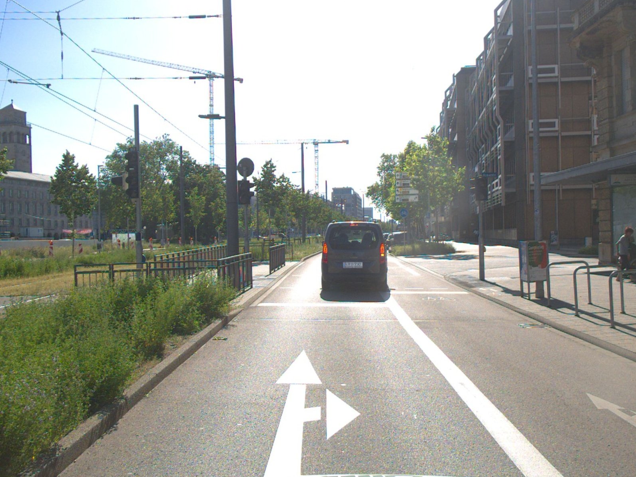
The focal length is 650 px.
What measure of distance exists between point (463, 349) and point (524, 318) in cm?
368

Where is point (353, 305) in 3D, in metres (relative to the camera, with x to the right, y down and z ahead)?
(0.76, 1.36, 13.84)

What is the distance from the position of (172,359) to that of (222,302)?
4.07 meters

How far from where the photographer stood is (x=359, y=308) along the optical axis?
43.6 feet

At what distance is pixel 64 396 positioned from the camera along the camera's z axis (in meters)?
4.17

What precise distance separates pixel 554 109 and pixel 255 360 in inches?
1938

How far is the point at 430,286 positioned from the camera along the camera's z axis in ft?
60.7

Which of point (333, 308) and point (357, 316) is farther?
point (333, 308)

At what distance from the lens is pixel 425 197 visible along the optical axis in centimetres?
5527

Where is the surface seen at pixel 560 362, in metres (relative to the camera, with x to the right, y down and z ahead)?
(2.95, 1.43, 7.77)

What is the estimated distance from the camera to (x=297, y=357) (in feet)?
26.8

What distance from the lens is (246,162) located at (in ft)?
68.4

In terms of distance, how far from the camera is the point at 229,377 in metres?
7.01

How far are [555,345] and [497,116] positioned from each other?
1835 inches

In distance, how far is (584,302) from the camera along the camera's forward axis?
13246 mm

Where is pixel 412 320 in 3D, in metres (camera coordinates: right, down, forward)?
(1.69, 1.40, 11.50)

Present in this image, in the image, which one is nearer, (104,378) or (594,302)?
(104,378)

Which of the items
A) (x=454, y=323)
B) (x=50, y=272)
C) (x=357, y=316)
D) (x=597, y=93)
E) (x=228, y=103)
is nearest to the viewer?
(x=454, y=323)

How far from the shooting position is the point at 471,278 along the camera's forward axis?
68.5 ft

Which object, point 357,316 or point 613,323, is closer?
point 613,323

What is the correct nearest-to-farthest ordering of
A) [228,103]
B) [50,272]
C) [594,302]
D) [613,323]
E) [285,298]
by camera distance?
[613,323], [594,302], [285,298], [228,103], [50,272]

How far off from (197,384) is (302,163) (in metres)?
56.3

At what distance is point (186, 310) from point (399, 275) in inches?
551
